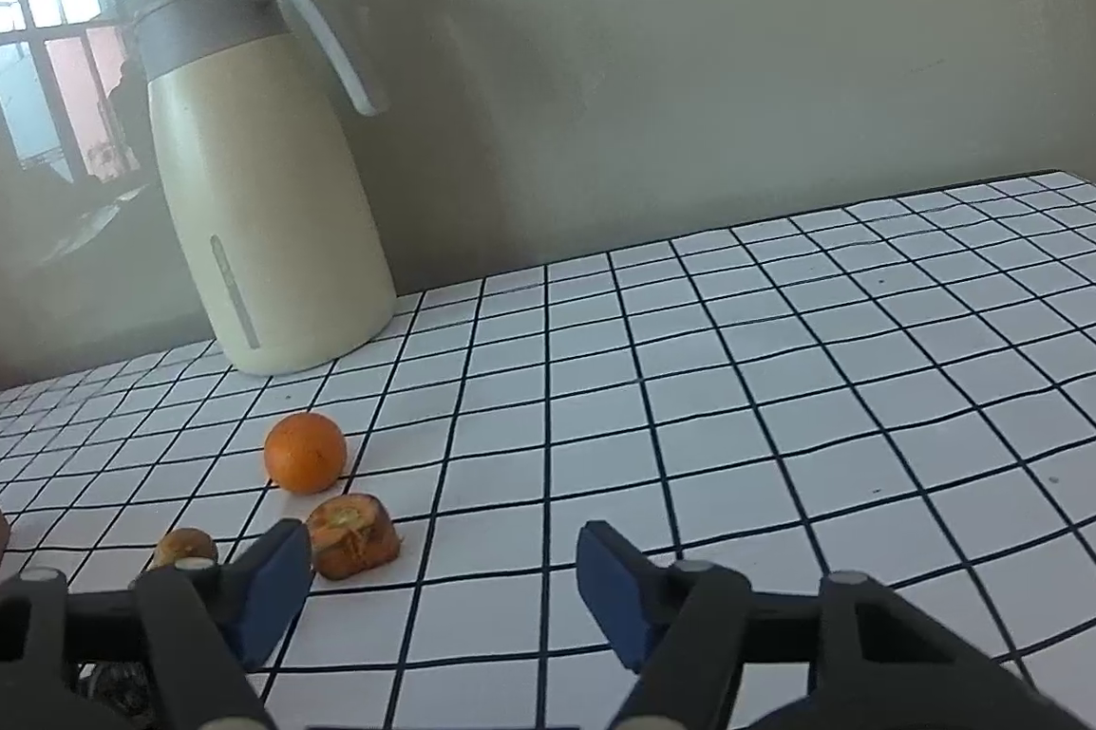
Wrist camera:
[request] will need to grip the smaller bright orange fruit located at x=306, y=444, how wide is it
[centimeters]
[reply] 3.9 centimeters
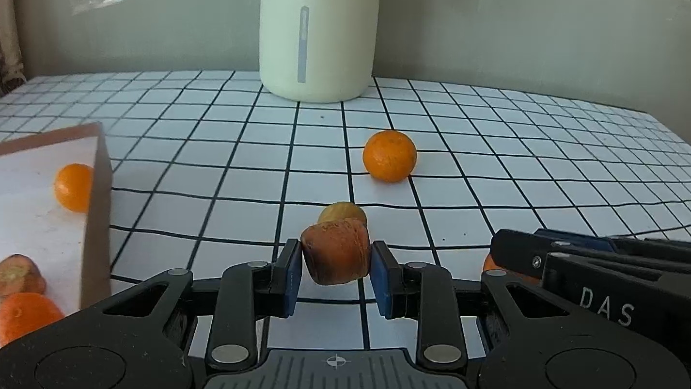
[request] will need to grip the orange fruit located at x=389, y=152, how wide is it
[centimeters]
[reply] 3.9 centimeters
